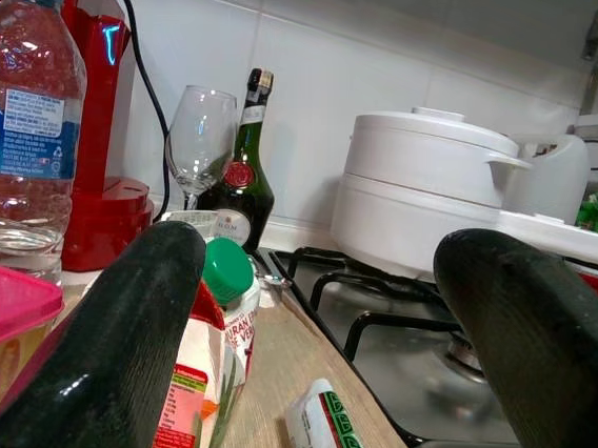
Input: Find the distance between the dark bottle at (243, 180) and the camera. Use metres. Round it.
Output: Approx. 0.51 m
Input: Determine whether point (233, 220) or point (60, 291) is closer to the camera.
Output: Point (60, 291)
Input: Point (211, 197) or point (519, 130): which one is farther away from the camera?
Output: Point (519, 130)
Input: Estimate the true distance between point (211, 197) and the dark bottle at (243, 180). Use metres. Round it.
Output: Approx. 0.04 m
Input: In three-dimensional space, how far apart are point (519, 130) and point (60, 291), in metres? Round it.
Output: Approx. 0.76 m
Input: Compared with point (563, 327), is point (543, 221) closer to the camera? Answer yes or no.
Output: No
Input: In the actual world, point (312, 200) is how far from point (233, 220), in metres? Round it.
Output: Approx. 0.18 m
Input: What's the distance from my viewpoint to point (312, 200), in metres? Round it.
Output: Approx. 0.65 m
